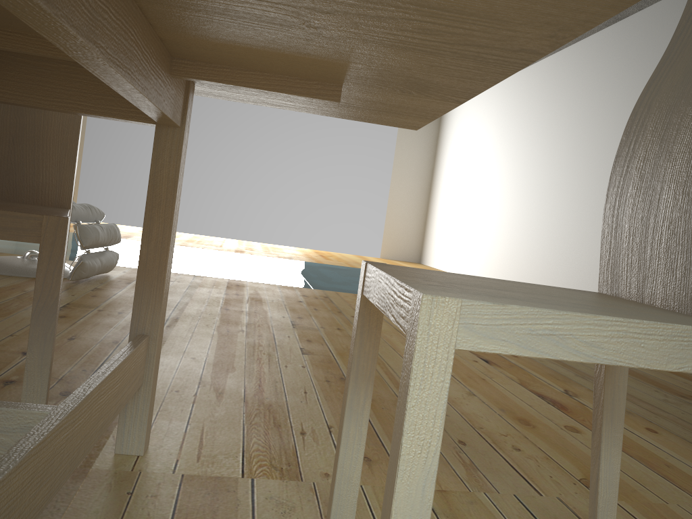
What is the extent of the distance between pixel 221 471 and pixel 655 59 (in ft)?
14.9

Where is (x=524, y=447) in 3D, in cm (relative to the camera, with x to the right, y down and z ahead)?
(45, 51, 149)

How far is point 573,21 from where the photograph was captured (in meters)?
0.58

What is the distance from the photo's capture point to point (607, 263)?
3.17 feet

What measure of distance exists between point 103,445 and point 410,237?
8463mm

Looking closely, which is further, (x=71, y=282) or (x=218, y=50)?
(x=71, y=282)

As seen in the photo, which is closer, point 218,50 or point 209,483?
point 218,50

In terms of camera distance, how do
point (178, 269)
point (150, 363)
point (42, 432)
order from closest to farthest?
point (42, 432)
point (150, 363)
point (178, 269)

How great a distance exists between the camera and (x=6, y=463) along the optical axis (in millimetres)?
552

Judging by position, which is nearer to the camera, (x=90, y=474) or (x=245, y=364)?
(x=90, y=474)

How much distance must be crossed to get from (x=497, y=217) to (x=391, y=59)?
6.26 metres

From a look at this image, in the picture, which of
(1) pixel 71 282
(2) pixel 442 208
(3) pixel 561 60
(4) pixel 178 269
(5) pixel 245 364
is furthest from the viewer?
(2) pixel 442 208

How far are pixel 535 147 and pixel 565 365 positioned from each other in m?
3.93

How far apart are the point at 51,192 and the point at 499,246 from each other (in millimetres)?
5823

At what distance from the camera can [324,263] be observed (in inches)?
265

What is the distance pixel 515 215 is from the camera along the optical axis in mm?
6383

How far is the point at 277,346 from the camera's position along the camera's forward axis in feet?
7.34

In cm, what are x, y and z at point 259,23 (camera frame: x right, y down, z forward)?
(-11, -26, 73)

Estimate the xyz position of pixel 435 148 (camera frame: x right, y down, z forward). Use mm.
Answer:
(1416, -1473, 9470)

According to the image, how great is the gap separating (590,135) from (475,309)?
508cm

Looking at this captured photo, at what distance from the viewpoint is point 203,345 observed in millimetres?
2091

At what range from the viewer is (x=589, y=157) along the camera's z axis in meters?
5.14

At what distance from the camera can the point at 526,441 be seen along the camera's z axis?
154 centimetres
